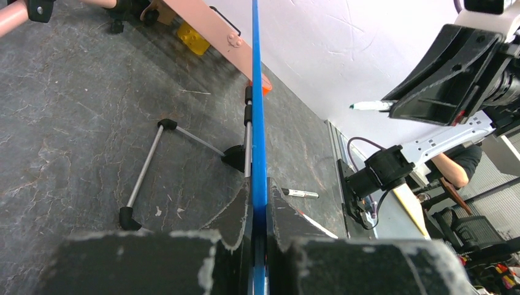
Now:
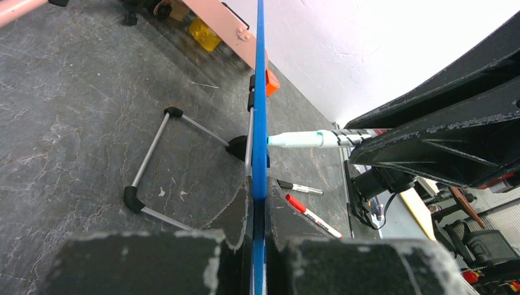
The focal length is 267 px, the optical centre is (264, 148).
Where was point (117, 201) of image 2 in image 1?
[113, 226]
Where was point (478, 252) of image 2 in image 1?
[466, 238]
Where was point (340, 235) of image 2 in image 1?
[336, 236]
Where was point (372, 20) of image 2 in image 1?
[362, 18]
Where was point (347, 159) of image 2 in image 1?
[340, 158]
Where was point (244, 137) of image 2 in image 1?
[241, 147]
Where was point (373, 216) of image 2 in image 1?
[367, 214]
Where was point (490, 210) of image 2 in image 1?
[477, 196]
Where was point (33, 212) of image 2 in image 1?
[24, 248]
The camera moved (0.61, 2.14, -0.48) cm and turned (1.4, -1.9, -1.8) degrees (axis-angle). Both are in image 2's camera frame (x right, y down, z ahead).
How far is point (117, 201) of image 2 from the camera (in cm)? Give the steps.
In image 1: (113, 226)
Lens distortion: small
Without the rotation = (113, 226) rotated by (-1.4, 1.9, 1.8) degrees = (121, 227)
Shift in y = 227 - 201 = 26 px
Pixels from centre = 227 - 148 = 79 px
Depth = (focal length × move down - pixels from centre × move ahead) / shift = (267 × 2.14 - 79 × (-0.48)) / 26 = (571.38 - (-37.92)) / 26 = 609.3 / 26 = 23.4 cm
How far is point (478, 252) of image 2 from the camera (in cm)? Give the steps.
In image 1: (466, 238)
Lens distortion: small
Without the rotation = (466, 238) rotated by (-1.4, 1.9, 1.8) degrees = (479, 255)
Shift in y = 255 - 252 = 3 px, too small to triangulate
Depth ≈ 266.3 cm
